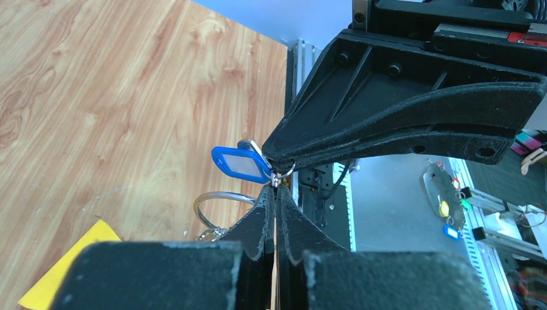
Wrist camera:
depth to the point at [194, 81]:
49 cm.
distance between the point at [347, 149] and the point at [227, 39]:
52 cm.
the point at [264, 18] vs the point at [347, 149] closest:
The point at [347, 149].
